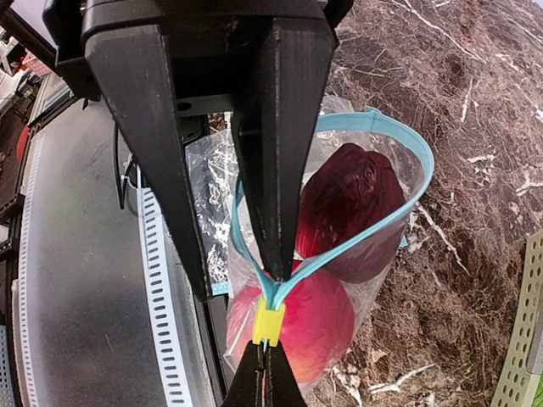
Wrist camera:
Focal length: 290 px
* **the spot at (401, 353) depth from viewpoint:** 0.239 m.
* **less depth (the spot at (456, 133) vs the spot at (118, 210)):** The spot at (456, 133).
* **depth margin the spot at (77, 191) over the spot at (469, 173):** 0.183 m.
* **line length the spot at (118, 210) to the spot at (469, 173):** 0.476 m.
